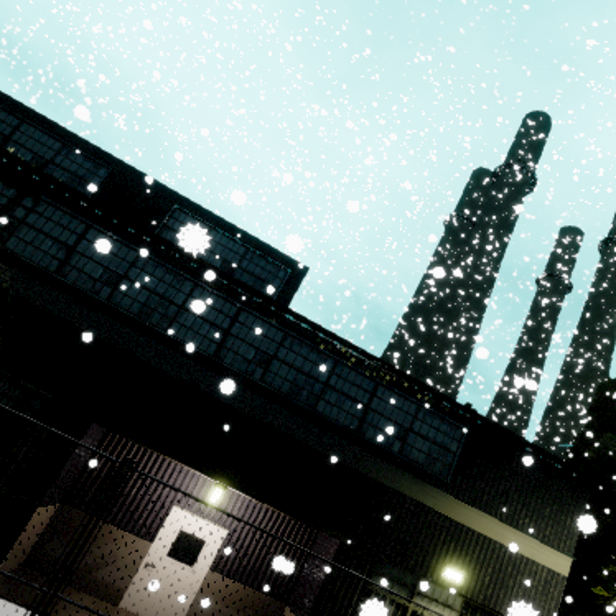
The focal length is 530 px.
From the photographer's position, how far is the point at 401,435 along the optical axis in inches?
510

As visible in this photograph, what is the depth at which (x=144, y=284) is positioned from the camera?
502 inches

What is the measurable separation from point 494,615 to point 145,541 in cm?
870

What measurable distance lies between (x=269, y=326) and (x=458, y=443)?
5.74 meters

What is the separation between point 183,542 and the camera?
13.0 meters

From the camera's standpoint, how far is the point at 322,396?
12.8m

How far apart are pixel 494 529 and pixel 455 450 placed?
2176mm

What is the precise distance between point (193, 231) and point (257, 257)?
13911mm

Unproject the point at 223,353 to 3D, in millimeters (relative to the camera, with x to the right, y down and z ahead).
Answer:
(-1939, 1126, 12655)

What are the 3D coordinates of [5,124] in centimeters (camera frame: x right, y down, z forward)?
(-852, -515, 1641)

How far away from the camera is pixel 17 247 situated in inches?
489

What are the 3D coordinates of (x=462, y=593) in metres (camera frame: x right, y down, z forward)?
(3.73, 6.90, 11.92)

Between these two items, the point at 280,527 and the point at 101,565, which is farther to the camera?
the point at 280,527

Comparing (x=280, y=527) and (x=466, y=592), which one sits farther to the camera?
(x=280, y=527)

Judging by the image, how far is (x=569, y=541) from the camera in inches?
507

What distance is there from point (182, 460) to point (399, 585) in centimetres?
586

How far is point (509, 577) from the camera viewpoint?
12.3 meters

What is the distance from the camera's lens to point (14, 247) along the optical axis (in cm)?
1241

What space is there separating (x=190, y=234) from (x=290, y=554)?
12.4 metres

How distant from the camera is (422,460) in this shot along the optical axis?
12.9m
